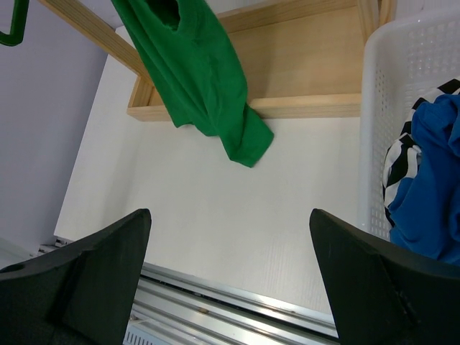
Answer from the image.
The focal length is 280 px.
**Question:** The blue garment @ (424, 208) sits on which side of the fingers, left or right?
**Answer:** Right, that's it.

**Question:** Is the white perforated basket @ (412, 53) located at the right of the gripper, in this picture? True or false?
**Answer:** True.

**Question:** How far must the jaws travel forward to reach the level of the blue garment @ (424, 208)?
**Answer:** About 2.9 in.

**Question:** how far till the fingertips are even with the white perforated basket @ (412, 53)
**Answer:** 11.5 in from the fingertips.

